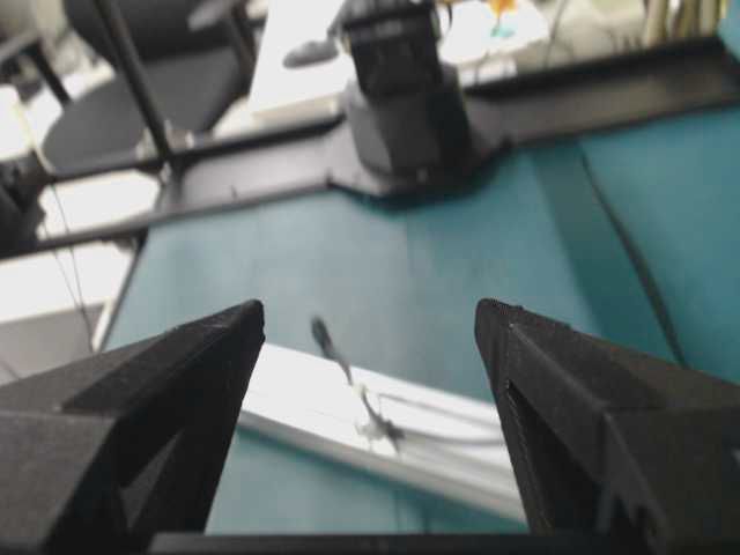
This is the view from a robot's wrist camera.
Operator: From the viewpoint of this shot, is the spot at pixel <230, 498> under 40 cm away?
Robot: nope
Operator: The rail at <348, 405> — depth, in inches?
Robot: 21.3 in
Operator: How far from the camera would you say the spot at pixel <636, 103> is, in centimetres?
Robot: 80.2 cm
